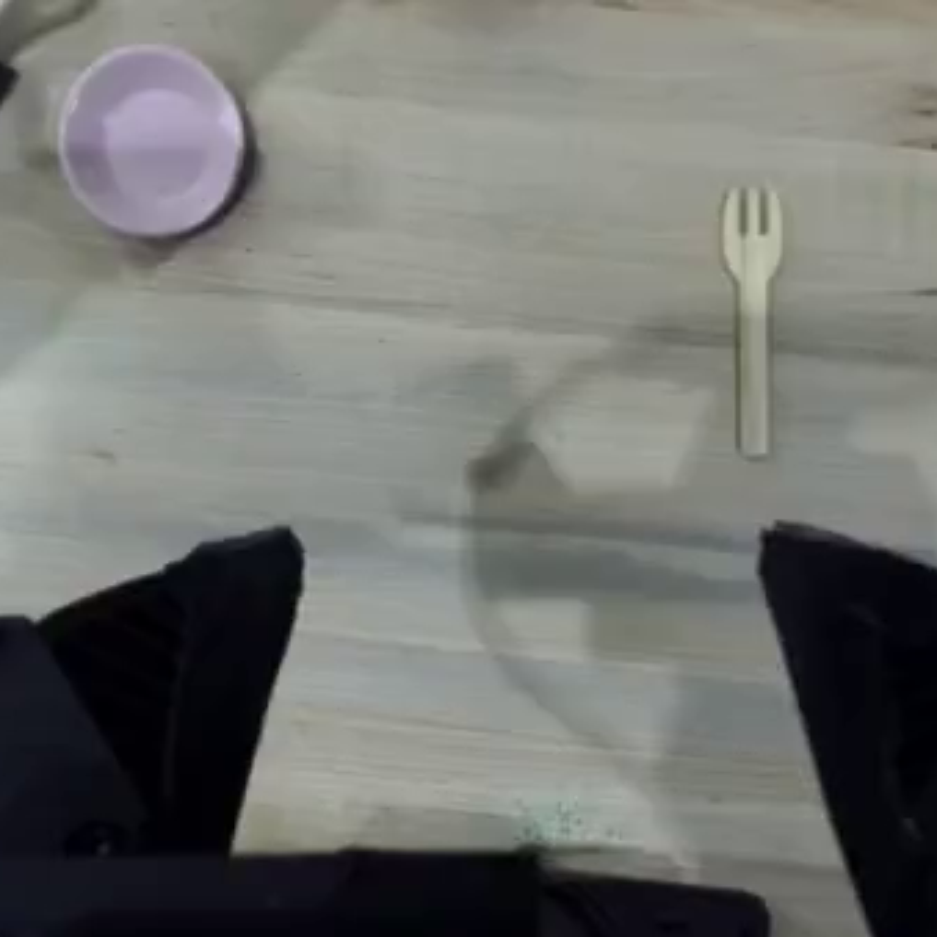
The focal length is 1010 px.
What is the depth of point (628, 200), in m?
0.43
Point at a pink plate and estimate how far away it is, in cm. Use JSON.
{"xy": [153, 136], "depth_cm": 43.2}
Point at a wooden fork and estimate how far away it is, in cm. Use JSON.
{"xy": [753, 205], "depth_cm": 42.9}
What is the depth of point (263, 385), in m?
0.45
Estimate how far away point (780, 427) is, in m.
0.44
